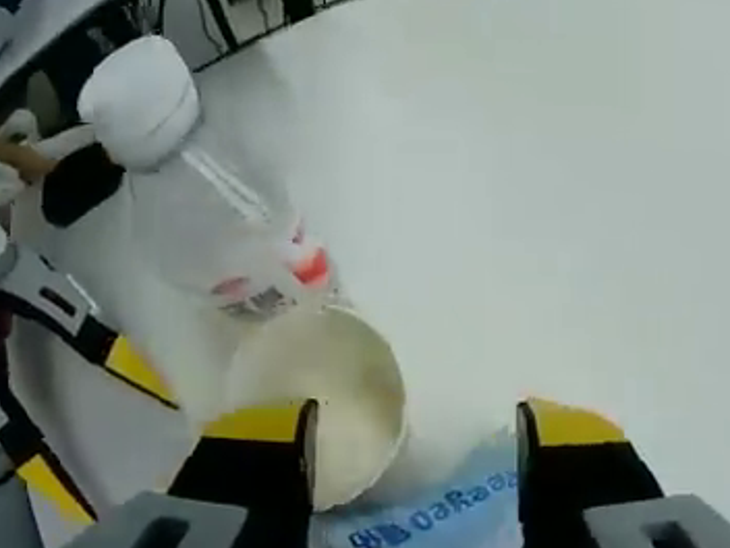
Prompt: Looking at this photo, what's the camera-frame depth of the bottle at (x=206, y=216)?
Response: ~4.8 in

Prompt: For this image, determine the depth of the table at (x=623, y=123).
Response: ~10.2 in

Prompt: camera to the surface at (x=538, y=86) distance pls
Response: ~11.3 in

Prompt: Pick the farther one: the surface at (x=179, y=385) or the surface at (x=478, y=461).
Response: the surface at (x=179, y=385)

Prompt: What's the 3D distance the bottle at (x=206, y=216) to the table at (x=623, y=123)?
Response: ~11.1 in

